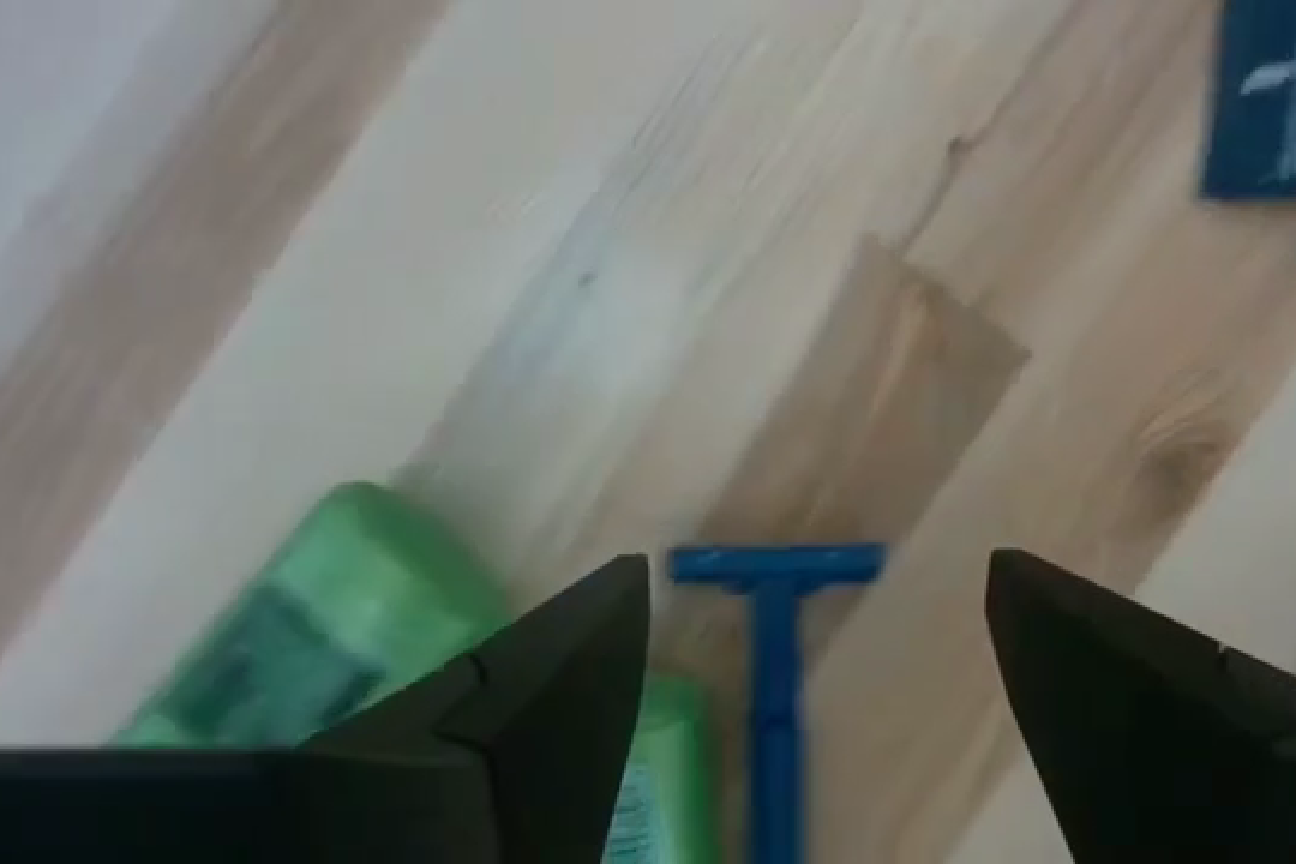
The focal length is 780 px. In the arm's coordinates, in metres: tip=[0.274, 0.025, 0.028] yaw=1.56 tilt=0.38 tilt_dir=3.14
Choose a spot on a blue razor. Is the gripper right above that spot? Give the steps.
Blue razor: pixel (771, 661)
Going straight down, the gripper lands at: (812, 547)
Gap right in the picture ≈ -0.008 m
Gap up in the picture ≈ -0.020 m
Picture right, in the arm's axes = (cos(yaw), sin(yaw)) = (cos(1.56), sin(1.56)) = (0.011, 1.000)
Picture up, in the arm's axes = (-sin(yaw), cos(yaw)) = (-1.000, 0.011)
Move = gap right × picture right + gap up × picture up = -0.008 × (0.011, 1.000) + (-0.020) × (-1.000, 0.011) = (0.020, -0.008) m
Target = tip + move = (0.274, 0.025) + (0.020, -0.008) = (0.294, 0.017) m
Length of the move = √(0.020² + (-0.008)²) = 0.022 m
Lined up (within 0.02 m)? 0.022 ≥ 0.02, so no
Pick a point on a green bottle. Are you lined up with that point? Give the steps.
Green bottle: pixel (298, 637)
Going straight down, the gripper lands at: (812, 547)
Gap right in the picture ≈ -0.085 m
Gap up in the picture ≈ -0.012 m
Picture right, in the arm's axes = (cos(yaw), sin(yaw)) = (cos(1.56), sin(1.56)) = (0.011, 1.000)
Picture up, in the arm's axes = (-sin(yaw), cos(yaw)) = (-1.000, 0.011)
Move = gap right × picture right + gap up × picture up = -0.085 × (0.011, 1.000) + (-0.012) × (-1.000, 0.011) = (0.011, -0.085) m
Target = tip + move = (0.274, 0.025) + (0.011, -0.085) = (0.285, -0.060) m
Length of the move = √(0.011² + (-0.085)²) = 0.086 m
Lined up (within 0.02 m)? 0.086 ≥ 0.02, so no
